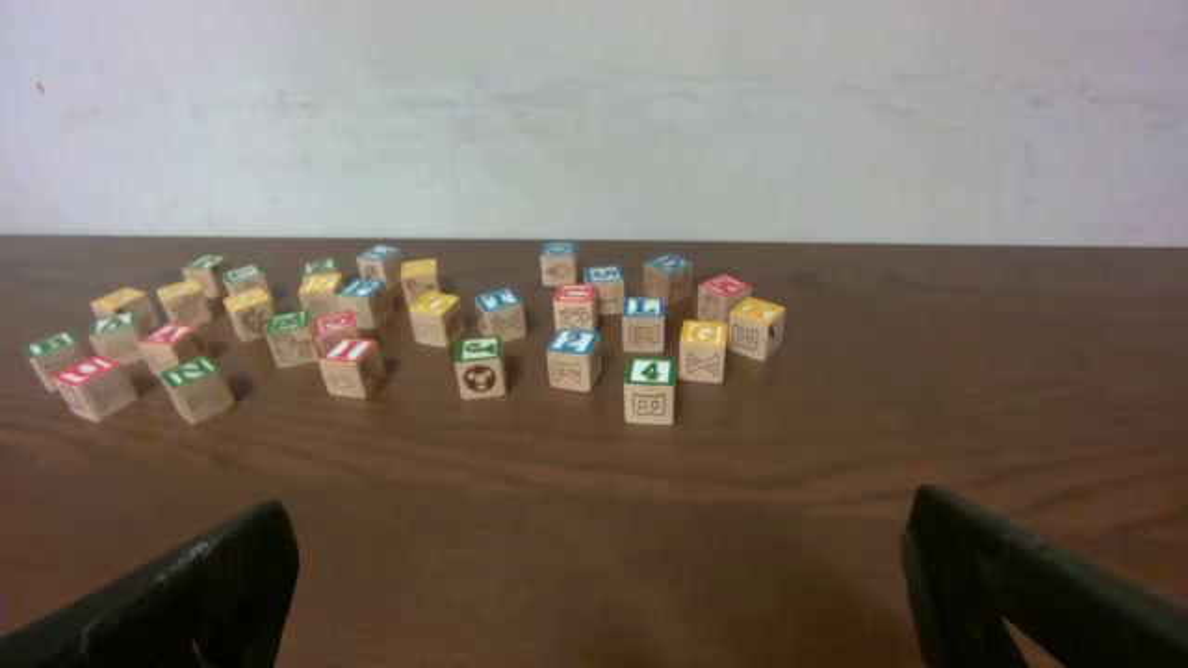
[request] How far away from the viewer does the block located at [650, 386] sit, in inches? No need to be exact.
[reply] 14 inches.
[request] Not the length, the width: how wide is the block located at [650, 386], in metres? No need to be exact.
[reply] 0.03 metres.
